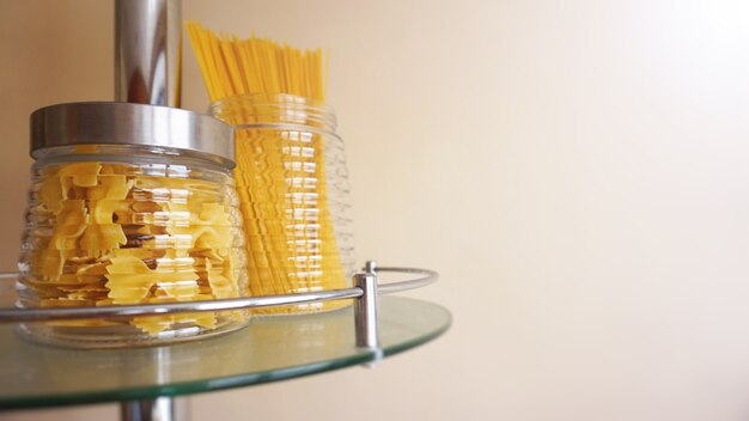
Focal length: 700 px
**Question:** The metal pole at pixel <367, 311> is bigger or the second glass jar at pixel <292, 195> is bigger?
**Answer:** second glass jar

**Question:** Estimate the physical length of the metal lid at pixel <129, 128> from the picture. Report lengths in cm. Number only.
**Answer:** 12.4

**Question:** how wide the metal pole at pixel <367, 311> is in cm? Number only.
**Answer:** 1.3

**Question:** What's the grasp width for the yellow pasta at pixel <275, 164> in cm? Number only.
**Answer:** 7.2

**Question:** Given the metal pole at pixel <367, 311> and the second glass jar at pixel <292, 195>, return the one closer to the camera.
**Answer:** metal pole

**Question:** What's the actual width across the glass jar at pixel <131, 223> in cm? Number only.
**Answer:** 13.4

